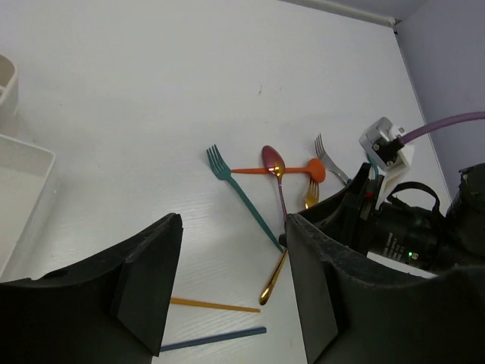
Q1. With 12 o'clock as straight ahead, which is closer to the direction of the silver fork at (330, 166) for a viewer in front of the camera looking back at it: 9 o'clock or 3 o'clock?
A1. 9 o'clock.

Q2. If the silver fork at (330, 166) and the teal fork at (220, 167) are sorted by x with reverse=False, which ends up last, the silver fork at (330, 166) or the teal fork at (220, 167)?
A2. The silver fork.

